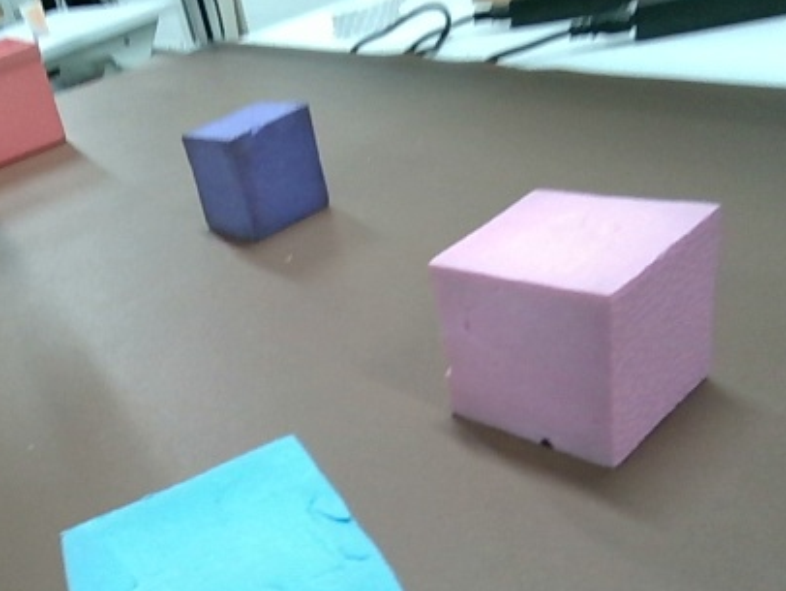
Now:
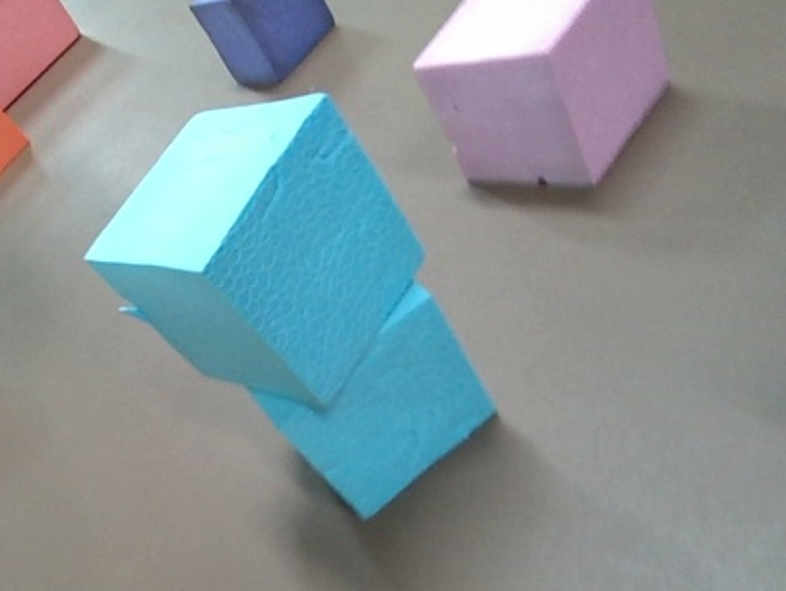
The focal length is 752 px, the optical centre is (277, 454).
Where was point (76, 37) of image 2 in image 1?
[59, 140]
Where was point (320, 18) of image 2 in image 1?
[315, 194]
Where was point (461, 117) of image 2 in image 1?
[469, 338]
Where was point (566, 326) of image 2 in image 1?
out of view
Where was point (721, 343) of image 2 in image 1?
out of view
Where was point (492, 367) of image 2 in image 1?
out of view
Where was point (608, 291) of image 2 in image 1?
out of view
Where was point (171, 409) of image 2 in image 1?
out of view
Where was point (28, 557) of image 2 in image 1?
out of view
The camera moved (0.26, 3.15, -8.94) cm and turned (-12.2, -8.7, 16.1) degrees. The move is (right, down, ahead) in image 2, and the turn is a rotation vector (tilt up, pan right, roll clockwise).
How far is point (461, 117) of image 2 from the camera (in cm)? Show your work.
Match in image 1: (469, 338)
Lens distortion: small
With the camera's turn undone = (469, 338) rotated by (12.2, 8.7, -16.1) degrees = (544, 83)
Disparity in x = 544 - 461 = 83 px
Pixels from centre = 544 - 277 = 267 px
Depth = (focal length * move right - pixels from centre * move ahead) / disparity = (752 * 0.26 - 267 * (-8.94)) / 83 = (195.52 - (-2386.98)) / 83 = 2582.5 / 83 = 31.1 cm
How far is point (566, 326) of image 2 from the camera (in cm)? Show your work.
Match in image 1: out of view, so can't triangulate
Estimated depth: about 27.1 cm
